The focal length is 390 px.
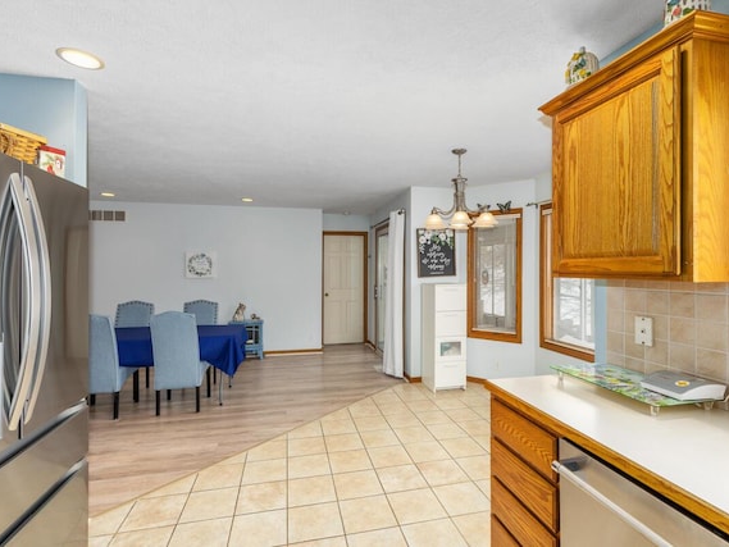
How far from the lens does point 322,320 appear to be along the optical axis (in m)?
6.87

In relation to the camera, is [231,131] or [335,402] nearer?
[231,131]

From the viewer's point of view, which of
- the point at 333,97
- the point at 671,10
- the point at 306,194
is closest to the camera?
the point at 671,10

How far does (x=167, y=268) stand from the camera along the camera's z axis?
6035mm

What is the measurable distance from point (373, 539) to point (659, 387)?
5.19 ft

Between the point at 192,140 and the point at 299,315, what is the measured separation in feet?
12.6

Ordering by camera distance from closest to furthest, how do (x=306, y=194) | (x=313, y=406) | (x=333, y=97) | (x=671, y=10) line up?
(x=671, y=10), (x=333, y=97), (x=313, y=406), (x=306, y=194)

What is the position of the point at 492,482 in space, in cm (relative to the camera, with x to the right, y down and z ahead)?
(56, 91, 170)

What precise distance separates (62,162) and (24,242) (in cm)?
73

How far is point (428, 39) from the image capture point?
1.68 m

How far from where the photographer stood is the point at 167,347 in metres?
3.72

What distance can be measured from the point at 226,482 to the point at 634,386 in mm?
2473

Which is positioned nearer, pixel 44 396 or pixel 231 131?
pixel 44 396

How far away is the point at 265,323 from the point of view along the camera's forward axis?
20.9ft

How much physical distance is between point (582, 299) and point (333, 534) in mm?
3102

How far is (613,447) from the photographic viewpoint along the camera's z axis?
3.53ft

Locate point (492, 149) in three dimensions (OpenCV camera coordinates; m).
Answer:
(1.08, -1.04, 3.29)

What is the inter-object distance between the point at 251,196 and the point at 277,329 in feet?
7.27

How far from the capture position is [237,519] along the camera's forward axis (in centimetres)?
224

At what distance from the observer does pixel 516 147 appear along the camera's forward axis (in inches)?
129

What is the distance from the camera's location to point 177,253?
6.07 meters

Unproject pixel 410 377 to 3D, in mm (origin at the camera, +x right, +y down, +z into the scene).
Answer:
(579, 1306, 4929)

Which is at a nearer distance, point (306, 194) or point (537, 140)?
point (537, 140)
